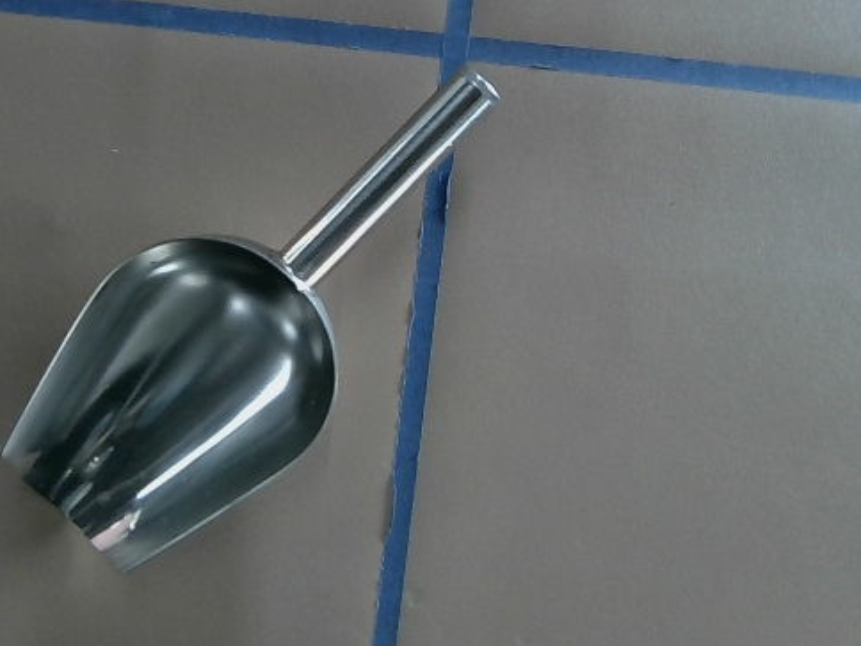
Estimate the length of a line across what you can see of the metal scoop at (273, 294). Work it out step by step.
Physical span ≈ 23.4 cm
Opposite edges: (61, 507), (486, 82)
Apparent span = √((486 − 61)² + (507 − 82)²) = 601 px
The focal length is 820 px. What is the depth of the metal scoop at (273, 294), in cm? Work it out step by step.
Depth = focal length × physical span ÷ apparent span = 820 × 23.4 ÷ 601 = 31.9 cm
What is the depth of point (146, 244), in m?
0.342
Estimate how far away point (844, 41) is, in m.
0.336
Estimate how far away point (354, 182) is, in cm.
29.4
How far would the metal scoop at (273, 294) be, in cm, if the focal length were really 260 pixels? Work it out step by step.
Depth = focal length × physical span ÷ apparent span = 260 × 23.4 ÷ 601 = 10.1 cm
